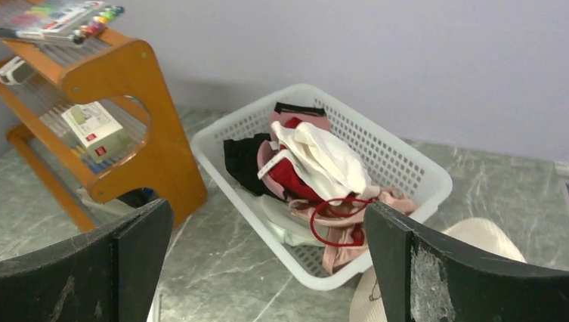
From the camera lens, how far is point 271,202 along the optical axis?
20.26 inches

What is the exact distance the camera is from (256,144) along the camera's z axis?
58.0 cm

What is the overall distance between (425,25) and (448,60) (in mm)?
72

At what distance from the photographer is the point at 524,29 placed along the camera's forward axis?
0.48 metres

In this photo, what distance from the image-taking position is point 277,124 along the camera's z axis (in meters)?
0.53

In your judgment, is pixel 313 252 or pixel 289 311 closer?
pixel 289 311

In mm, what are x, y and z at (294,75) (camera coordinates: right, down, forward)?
(19, -171, 660)

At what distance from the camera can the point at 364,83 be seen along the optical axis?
0.62 meters

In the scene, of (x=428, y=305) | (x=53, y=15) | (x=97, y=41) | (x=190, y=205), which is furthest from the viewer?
(x=190, y=205)

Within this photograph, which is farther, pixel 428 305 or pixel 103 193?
pixel 103 193

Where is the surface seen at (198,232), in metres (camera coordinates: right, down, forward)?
(-0.145, 0.120, 0.547)

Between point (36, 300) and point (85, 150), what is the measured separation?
45.9 cm

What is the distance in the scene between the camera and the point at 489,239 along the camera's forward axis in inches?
13.60

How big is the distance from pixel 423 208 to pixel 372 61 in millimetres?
290

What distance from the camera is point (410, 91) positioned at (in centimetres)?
60.2

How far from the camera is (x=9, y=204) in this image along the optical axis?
0.62 metres

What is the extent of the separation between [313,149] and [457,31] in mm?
288

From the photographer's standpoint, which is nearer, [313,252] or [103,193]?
[103,193]

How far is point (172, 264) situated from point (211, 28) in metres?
0.45

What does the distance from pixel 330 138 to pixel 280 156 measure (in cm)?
9.2

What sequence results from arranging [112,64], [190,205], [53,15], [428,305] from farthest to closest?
[190,205]
[53,15]
[112,64]
[428,305]

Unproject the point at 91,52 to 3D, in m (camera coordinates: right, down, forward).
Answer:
(-0.235, -0.132, 0.394)

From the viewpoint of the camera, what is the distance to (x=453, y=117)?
0.61 meters
